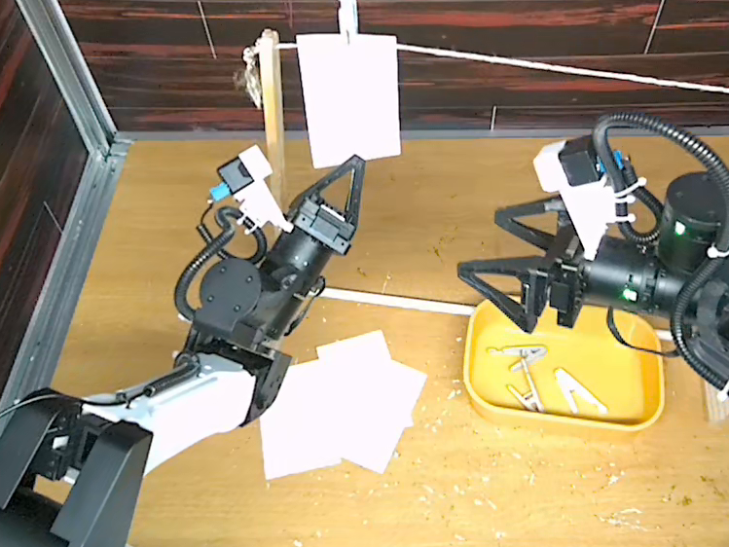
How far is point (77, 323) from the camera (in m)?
1.01
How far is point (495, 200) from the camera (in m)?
1.14
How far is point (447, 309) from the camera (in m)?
1.01
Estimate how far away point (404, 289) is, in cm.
103.2
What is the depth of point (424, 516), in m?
0.84
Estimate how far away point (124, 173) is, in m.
1.19
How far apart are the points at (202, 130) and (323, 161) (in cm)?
59.3
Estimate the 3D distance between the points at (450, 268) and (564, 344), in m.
0.20
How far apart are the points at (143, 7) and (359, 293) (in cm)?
52.7
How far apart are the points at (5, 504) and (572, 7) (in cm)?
91.1
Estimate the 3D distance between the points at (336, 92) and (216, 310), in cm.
24.1
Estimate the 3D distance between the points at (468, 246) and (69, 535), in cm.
71.9
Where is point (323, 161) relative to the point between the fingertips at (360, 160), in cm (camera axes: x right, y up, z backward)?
-3.7, -0.2, 1.5
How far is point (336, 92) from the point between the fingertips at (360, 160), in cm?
8.0
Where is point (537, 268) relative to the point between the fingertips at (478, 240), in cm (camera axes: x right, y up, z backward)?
3.7, -1.6, 9.2
